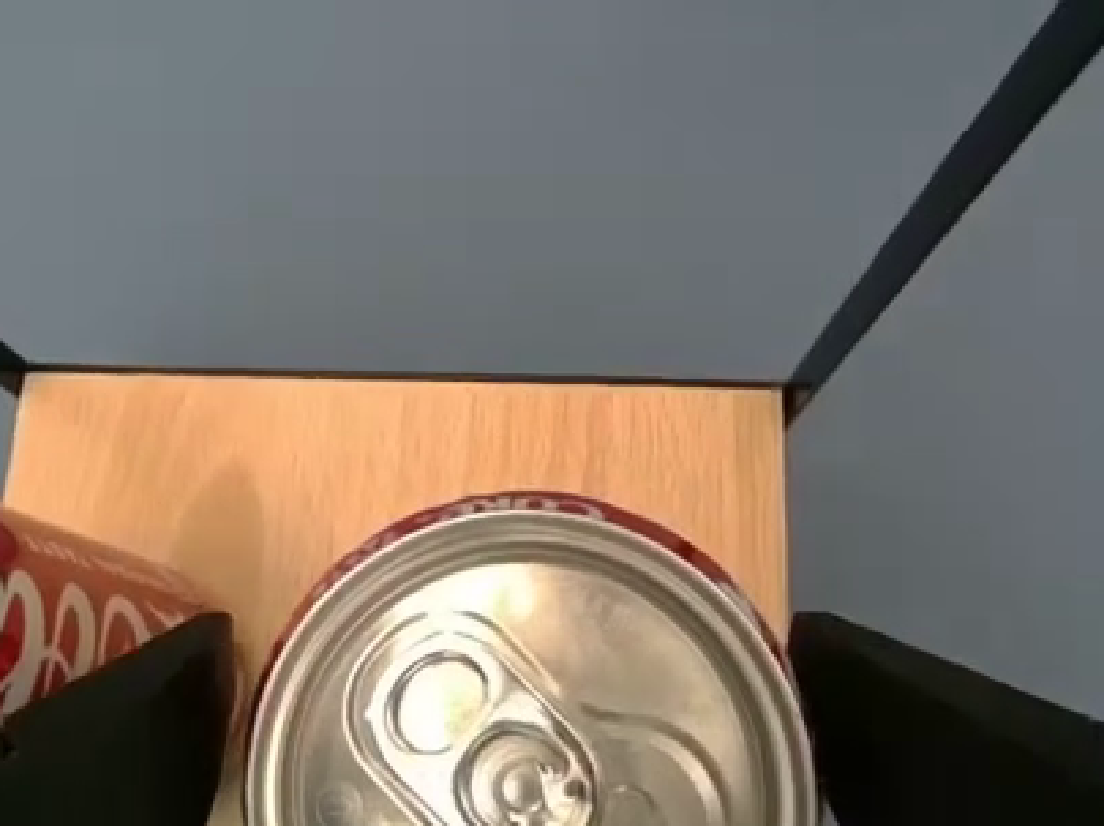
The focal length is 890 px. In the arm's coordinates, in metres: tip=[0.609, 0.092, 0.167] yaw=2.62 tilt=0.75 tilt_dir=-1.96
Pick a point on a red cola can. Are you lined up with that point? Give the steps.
Red cola can: at (532, 778)
Going straight down, the gripper lands at: (512, 652)
Error right in the picture ≈ 0.003 m
Error up in the picture ≈ -0.017 m
Picture right, in the arm's axes = (cos(yaw), sin(yaw)) = (cos(2.62), sin(2.62)) = (-0.867, 0.498)
Picture up, in the arm's axes = (-sin(yaw), cos(yaw)) = (-0.498, -0.867)
Move = error right × picture right + error up × picture up = 0.003 × (-0.867, 0.498) + (-0.017) × (-0.498, -0.867) = (0.006, 0.016) m
Goal = tip + move = (0.609, 0.092) + (0.006, 0.016) = (0.615, 0.108) m
Distance to move = √(0.006² + 0.016²) = 0.017 m
Lined up (within 0.02 m)? 0.017 < 0.02, so yes
